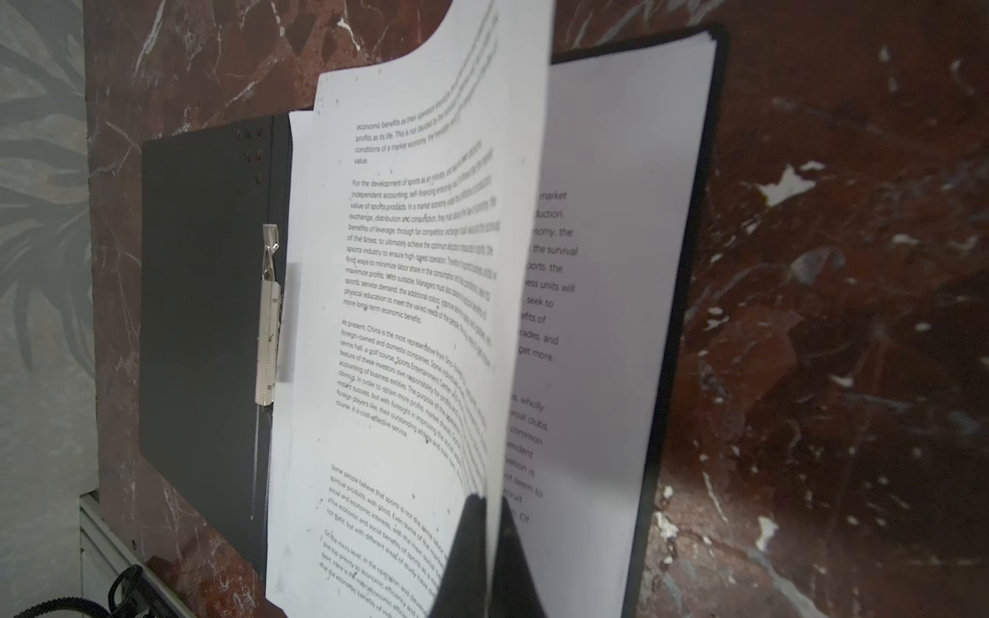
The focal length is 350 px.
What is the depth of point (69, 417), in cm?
50.4
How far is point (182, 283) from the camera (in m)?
0.311
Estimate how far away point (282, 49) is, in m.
0.229
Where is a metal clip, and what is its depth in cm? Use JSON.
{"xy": [269, 230], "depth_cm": 21.4}
